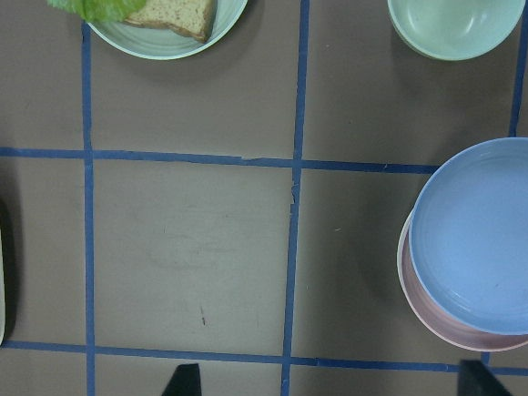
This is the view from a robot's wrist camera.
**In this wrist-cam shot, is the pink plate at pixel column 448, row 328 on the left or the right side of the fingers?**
right

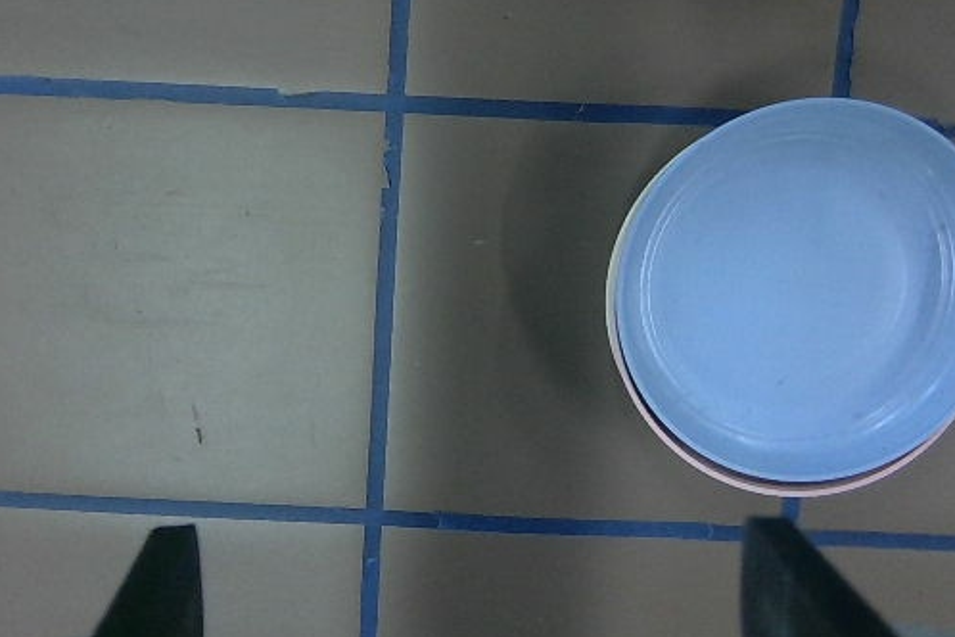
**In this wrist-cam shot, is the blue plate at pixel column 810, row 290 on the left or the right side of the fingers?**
right

